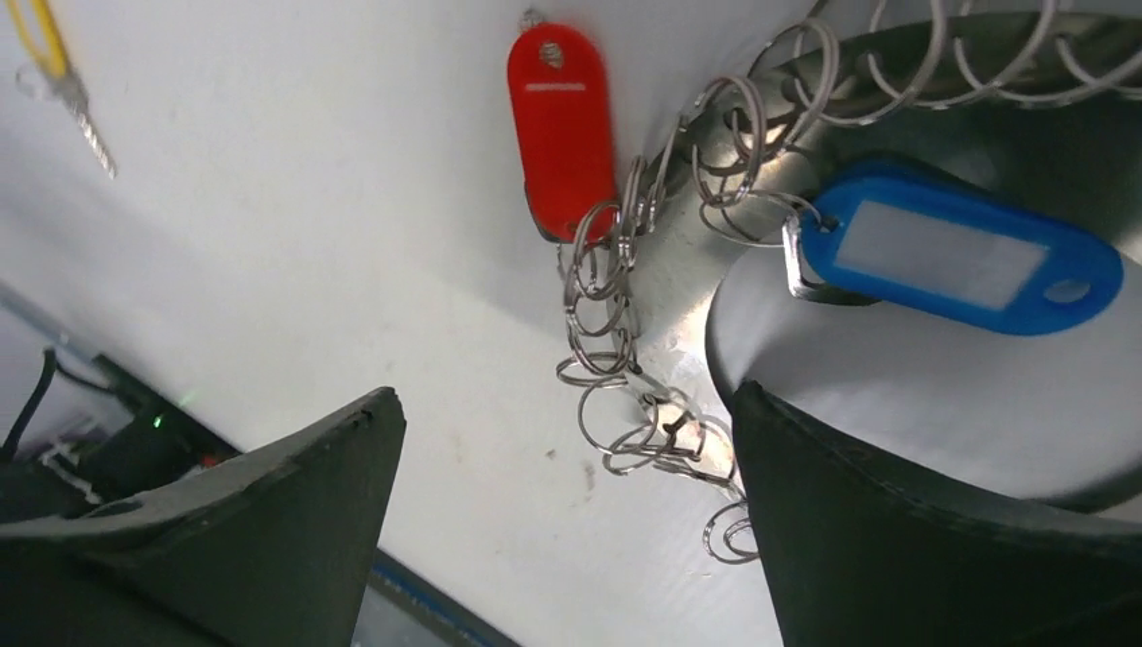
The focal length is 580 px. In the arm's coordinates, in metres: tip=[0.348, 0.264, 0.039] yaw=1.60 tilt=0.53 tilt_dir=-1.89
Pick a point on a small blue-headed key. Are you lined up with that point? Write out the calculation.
Small blue-headed key: at (925, 245)
Spot straight below the gripper: (598, 341)
Offset right in the image: about 0.064 m
Offset up in the image: about 0.061 m
Image right, in the arm's axes = (cos(yaw), sin(yaw)) = (cos(1.60), sin(1.60)) = (-0.029, 1.000)
Image up, in the arm's axes = (-sin(yaw), cos(yaw)) = (-1.000, -0.029)
Move = offset right * image right + offset up * image up = 0.064 * (-0.029, 1.000) + 0.061 * (-1.000, -0.029) = (-0.063, 0.062) m
New position = tip + move = (0.348, 0.264) + (-0.063, 0.062) = (0.285, 0.326) m
Length of the move = sqrt((-0.063)^2 + 0.062^2) = 0.088 m
Lined up (within 0.02 m)? 0.088 >= 0.02, so no
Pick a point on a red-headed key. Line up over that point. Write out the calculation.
Red-headed key: at (556, 74)
Spot straight below the gripper: (598, 341)
Offset right in the image: about -0.007 m
Offset up in the image: about 0.074 m
Image right, in the arm's axes = (cos(yaw), sin(yaw)) = (cos(1.60), sin(1.60)) = (-0.029, 1.000)
Image up, in the arm's axes = (-sin(yaw), cos(yaw)) = (-1.000, -0.029)
Move = offset right * image right + offset up * image up = -0.007 * (-0.029, 1.000) + 0.074 * (-1.000, -0.029) = (-0.074, -0.009) m
New position = tip + move = (0.348, 0.264) + (-0.074, -0.009) = (0.274, 0.255) m
Length of the move = sqrt((-0.074)^2 + (-0.009)^2) = 0.075 m
Lined up already (within 0.02 m)? 0.075 >= 0.02, so no
